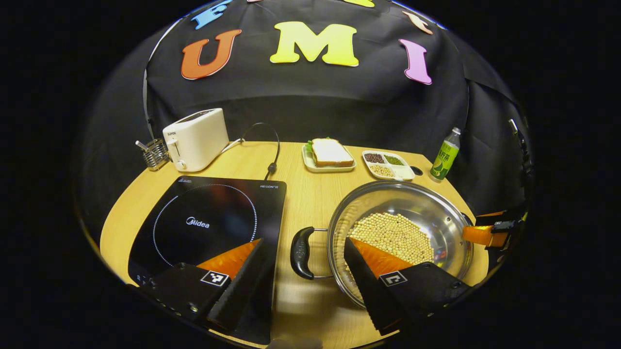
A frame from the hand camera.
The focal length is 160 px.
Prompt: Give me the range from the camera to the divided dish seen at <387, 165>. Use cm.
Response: 41.1 centimetres

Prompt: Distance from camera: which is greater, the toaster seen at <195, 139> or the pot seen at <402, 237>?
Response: The toaster

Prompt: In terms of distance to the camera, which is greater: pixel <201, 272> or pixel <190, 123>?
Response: Pixel <190, 123>

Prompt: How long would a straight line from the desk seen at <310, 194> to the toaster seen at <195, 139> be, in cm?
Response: 33.6 centimetres

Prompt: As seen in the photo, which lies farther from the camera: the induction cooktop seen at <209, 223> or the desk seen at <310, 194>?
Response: The desk

